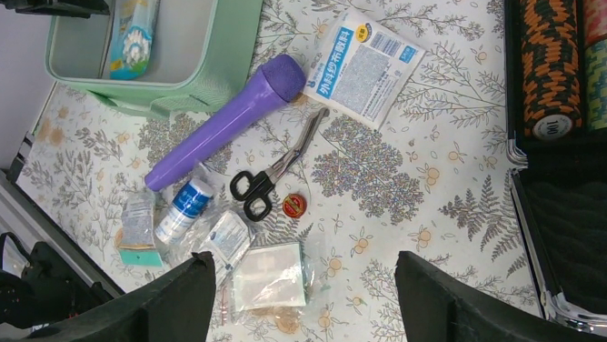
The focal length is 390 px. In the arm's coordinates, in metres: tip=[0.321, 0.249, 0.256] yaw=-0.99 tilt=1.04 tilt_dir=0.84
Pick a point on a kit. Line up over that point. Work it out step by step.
Kit: at (596, 38)
Going straight down, the gripper lands at: (411, 255)
Error right in the picture ≈ 0.150 m
Error up in the picture ≈ 0.165 m
Picture right, in the arm's axes = (cos(yaw), sin(yaw)) = (cos(-0.99), sin(-0.99)) = (0.549, -0.836)
Picture up, in the arm's axes = (-sin(yaw), cos(yaw)) = (0.836, 0.549)
Move = error right · picture right + error up · picture up = 0.150 · (0.549, -0.836) + 0.165 · (0.836, 0.549) = (0.220, -0.035) m
Goal = tip + move = (0.321, 0.249) + (0.220, -0.035) = (0.541, 0.214) m
Distance to move = √(0.220² + (-0.035)²) = 0.223 m
Lined up already (within 0.02 m)? 0.223 ≥ 0.02, so no
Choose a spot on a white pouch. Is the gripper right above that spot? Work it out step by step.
White pouch: at (369, 60)
Going straight down, the gripper lands at: (411, 255)
Error right in the picture ≈ -0.032 m
Error up in the picture ≈ 0.192 m
Picture right, in the arm's axes = (cos(yaw), sin(yaw)) = (cos(-0.99), sin(-0.99)) = (0.549, -0.836)
Picture up, in the arm's axes = (-sin(yaw), cos(yaw)) = (0.836, 0.549)
Move = error right · picture right + error up · picture up = -0.032 · (0.549, -0.836) + 0.192 · (0.836, 0.549) = (0.143, 0.132) m
Goal = tip + move = (0.321, 0.249) + (0.143, 0.132) = (0.464, 0.381) m
Distance to move = √(0.143² + 0.132²) = 0.195 m
Lined up (within 0.02 m)? 0.195 ≥ 0.02, so no
